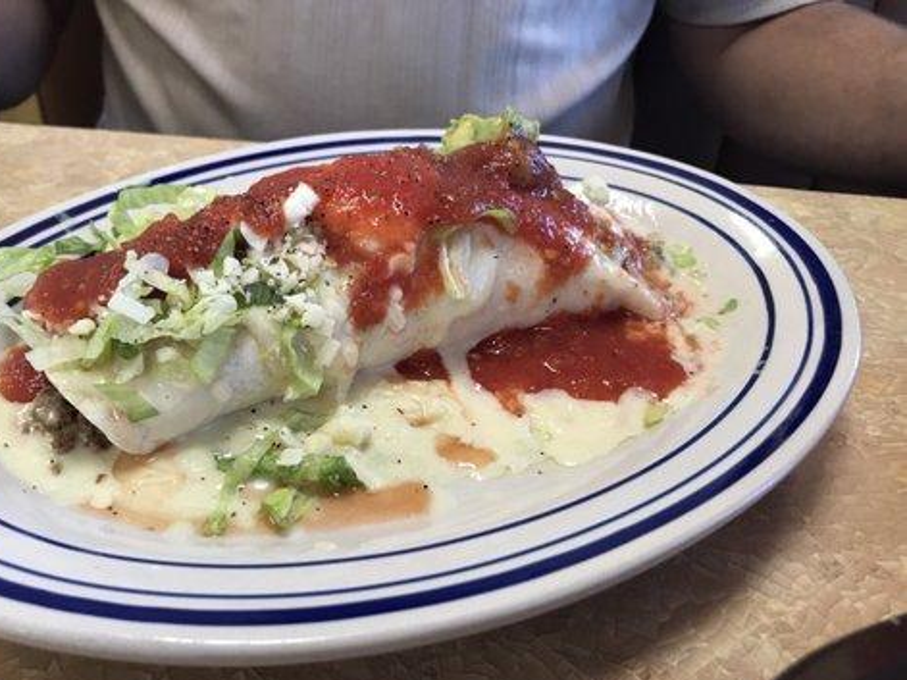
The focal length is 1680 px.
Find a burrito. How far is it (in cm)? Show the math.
Pixel: (309, 278)
Edge pixels: (20, 336), (615, 220)
Span in the image = √((615 − 20)² + (336 − 220)²) = 606 px
Real span ≈ 18.5 cm
Distance from the camera = focal length × real span ÷ span in the image = 1680 × 18.5 ÷ 606 = 51.3 cm
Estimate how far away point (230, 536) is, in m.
0.46
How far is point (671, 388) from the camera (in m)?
0.51
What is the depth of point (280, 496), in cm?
46.9
